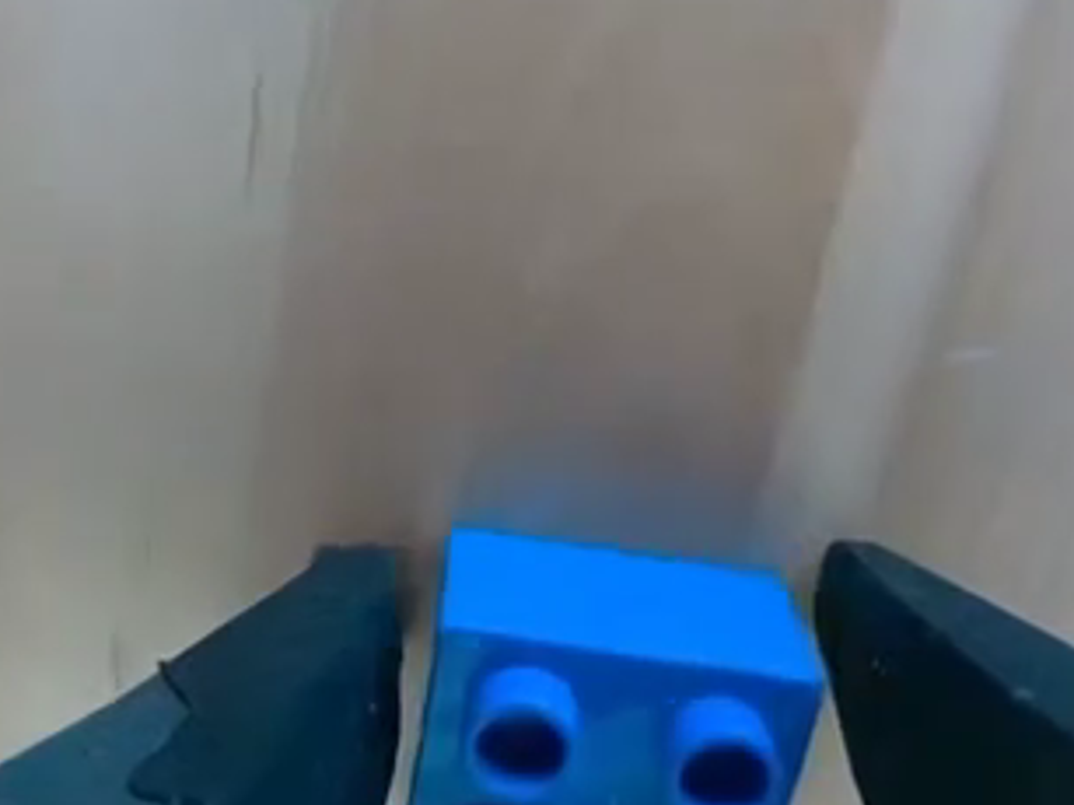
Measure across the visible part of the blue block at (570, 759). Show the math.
Physical size ≈ 2.8 cm
Edges: (420, 736), (790, 793)
Apparent size = sqrt((790 - 420)^2 + (793 - 736)^2) = 374 px
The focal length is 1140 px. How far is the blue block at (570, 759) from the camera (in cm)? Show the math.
Depth = focal length * physical size / apparent size = 1140 * 2.8 / 374 = 8.5 cm
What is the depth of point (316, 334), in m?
0.095
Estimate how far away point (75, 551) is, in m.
0.100
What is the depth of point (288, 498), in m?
0.099
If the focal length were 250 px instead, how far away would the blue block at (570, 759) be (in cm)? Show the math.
Depth = focal length * physical size / apparent size = 250 * 2.8 / 374 = 1.9 cm
